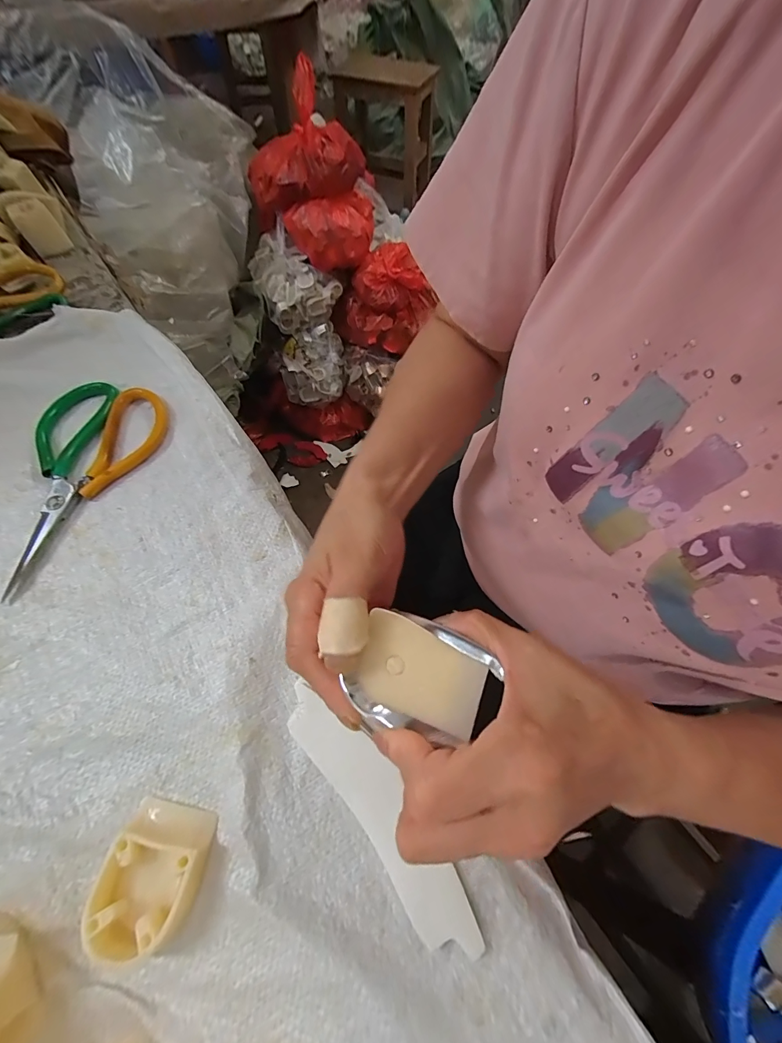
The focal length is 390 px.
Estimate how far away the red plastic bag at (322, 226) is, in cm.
96.6
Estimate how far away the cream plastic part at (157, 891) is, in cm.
20.3
